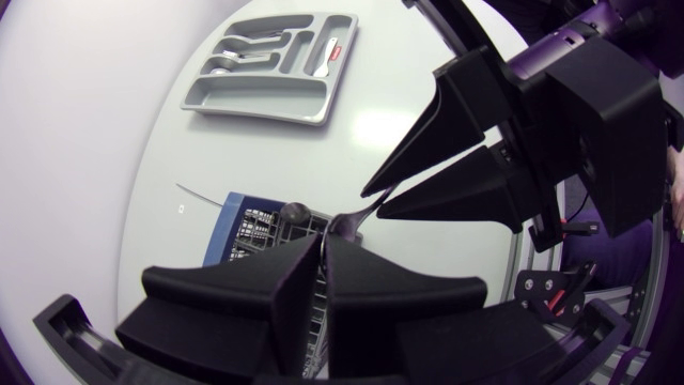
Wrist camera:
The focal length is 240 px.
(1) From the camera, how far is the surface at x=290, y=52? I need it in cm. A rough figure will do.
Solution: around 45 cm
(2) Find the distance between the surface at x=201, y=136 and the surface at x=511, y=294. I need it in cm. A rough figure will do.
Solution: around 65 cm
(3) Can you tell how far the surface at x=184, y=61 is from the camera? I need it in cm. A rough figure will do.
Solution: around 65 cm
